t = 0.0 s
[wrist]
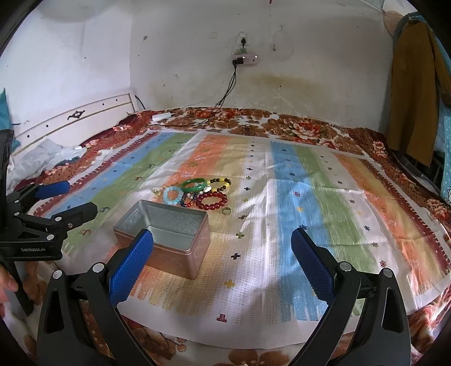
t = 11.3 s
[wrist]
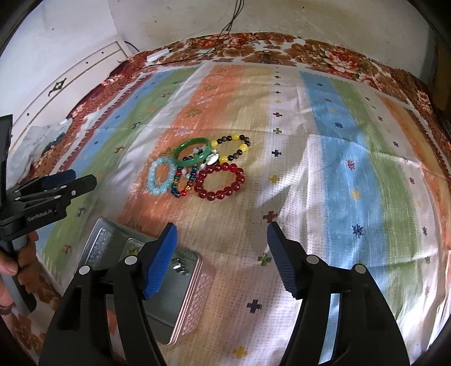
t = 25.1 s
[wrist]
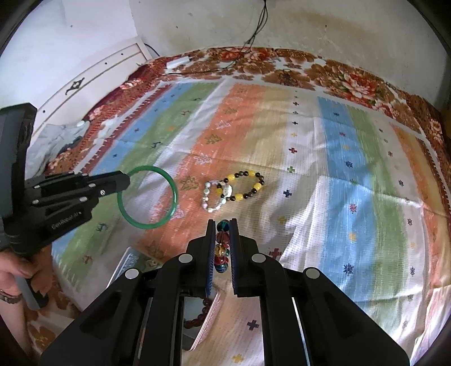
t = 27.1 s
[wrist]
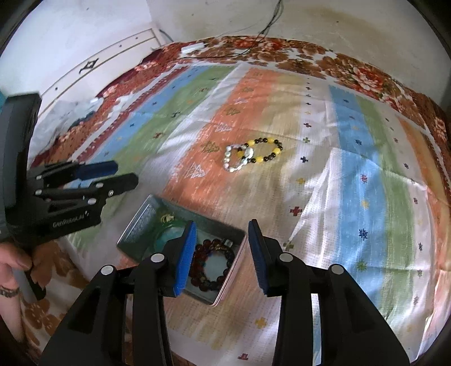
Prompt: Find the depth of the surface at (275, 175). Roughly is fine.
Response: 297 millimeters.

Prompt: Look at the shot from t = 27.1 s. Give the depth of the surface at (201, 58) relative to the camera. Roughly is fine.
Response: 718 millimeters.

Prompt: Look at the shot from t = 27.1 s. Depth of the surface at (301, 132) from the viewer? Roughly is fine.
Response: 350 millimeters.

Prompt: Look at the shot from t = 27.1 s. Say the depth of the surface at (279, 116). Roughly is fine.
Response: 388 millimeters.

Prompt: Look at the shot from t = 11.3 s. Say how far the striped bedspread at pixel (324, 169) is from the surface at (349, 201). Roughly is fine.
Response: 67 millimeters.

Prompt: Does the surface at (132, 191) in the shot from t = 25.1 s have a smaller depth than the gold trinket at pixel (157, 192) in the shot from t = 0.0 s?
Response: Yes.

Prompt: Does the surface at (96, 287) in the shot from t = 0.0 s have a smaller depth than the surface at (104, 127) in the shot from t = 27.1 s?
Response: Yes.

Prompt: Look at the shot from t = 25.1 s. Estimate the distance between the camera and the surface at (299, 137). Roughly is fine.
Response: 386 millimeters.

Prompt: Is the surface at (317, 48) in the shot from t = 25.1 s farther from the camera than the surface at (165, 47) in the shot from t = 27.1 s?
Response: No.

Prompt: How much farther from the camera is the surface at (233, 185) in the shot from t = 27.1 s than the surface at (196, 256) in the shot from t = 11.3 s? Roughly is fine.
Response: 160 millimeters.

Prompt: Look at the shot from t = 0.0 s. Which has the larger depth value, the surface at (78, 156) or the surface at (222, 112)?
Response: The surface at (222, 112).

